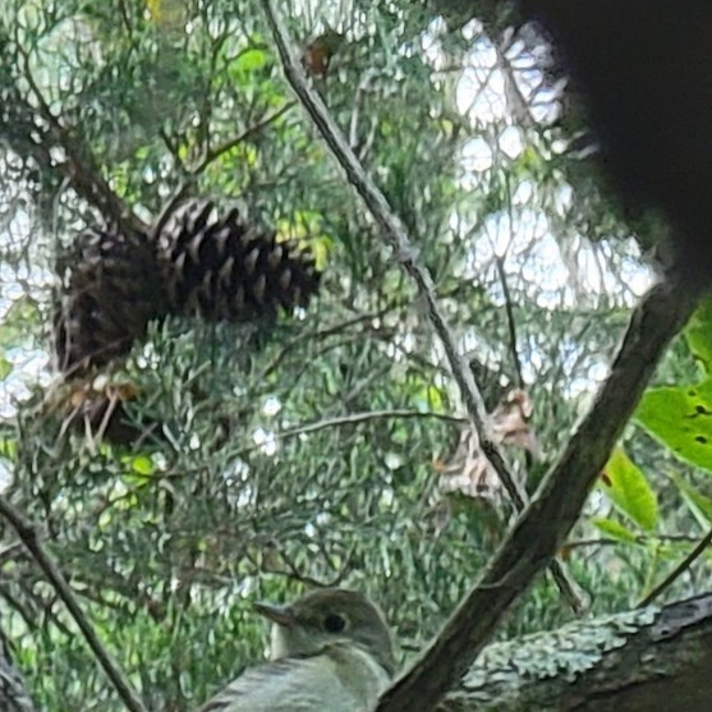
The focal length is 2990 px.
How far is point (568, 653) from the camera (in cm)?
86.1
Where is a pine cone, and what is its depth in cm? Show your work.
Location: (232, 266)
Edges: (156, 239), (312, 294)
Span in pixels = √((312 − 156)² + (294 − 239)²) = 165 px
Real span ≈ 5.7 cm
Depth = focal length × real span / span in pixels = 2990 × 5.7 / 165 = 103.3 cm
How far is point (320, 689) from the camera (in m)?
1.02
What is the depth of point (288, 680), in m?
1.01
